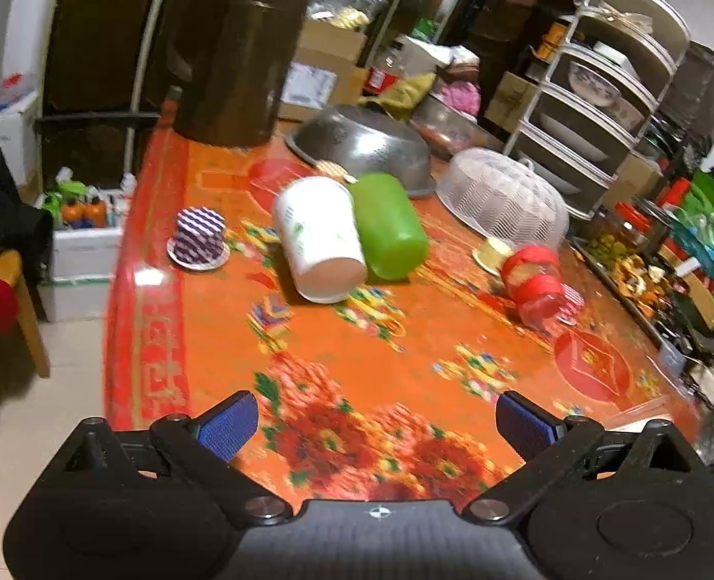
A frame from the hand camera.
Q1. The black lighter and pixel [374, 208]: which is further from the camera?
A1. Not in the image

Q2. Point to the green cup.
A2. [388, 224]

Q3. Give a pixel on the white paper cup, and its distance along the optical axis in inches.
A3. [322, 245], 10 in

